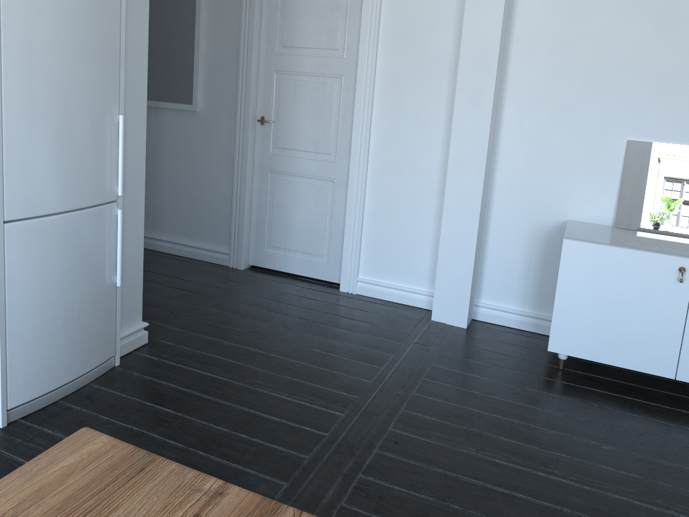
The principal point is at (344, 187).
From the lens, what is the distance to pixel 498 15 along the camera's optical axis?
337 cm

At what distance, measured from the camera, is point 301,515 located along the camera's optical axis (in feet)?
3.16

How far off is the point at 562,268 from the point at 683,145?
3.29 ft

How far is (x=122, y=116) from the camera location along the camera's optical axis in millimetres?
2610

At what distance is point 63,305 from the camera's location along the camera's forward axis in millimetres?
2472

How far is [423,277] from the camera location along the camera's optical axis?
394cm

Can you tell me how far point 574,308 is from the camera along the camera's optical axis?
3.05m

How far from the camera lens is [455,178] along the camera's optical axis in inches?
141

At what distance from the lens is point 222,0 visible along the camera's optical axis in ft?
14.0

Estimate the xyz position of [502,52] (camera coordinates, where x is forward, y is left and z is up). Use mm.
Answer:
(3531, -944, 804)

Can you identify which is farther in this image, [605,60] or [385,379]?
[605,60]

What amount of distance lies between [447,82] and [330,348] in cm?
177

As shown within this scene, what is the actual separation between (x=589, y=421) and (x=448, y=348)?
33.8 inches

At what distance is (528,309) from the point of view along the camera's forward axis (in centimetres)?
370

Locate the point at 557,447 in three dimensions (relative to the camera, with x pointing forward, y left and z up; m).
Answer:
(2.46, -0.89, -1.08)

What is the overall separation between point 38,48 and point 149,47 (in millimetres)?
2433

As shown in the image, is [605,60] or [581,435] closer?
[581,435]

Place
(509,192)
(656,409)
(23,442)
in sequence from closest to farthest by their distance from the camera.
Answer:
(23,442), (656,409), (509,192)

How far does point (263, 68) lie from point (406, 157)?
1255 mm

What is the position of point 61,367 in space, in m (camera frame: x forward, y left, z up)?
(2.51, 1.20, -0.76)

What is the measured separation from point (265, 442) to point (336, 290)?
1865 mm

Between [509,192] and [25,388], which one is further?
[509,192]

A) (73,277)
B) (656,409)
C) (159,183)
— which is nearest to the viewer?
(73,277)
